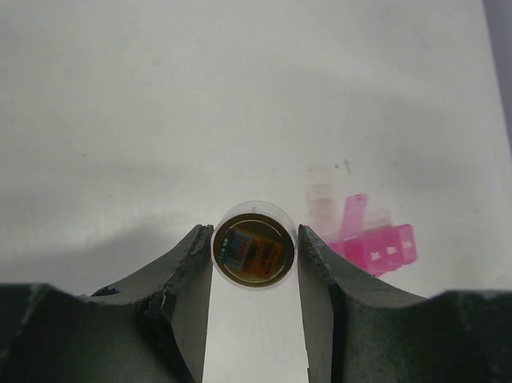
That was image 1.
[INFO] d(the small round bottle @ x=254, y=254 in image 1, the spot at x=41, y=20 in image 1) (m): 0.19
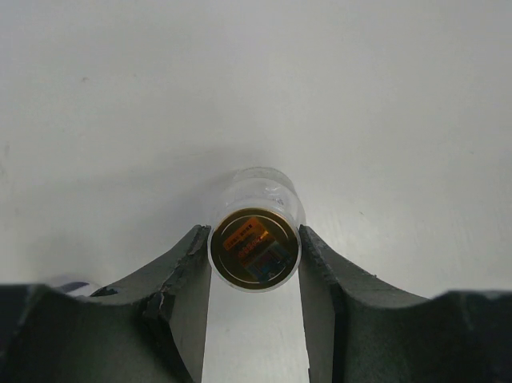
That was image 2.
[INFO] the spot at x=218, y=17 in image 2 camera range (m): 0.26
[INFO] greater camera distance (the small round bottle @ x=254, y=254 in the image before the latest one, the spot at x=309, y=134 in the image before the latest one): spot at x=309, y=134 in the image before the latest one
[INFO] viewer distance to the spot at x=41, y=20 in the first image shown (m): 0.18
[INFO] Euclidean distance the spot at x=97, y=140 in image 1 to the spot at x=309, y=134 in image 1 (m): 0.18
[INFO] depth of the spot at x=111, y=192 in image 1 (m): 0.19
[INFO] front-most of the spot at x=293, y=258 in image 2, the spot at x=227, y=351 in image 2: spot at x=293, y=258 in image 2
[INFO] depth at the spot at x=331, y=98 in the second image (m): 0.26
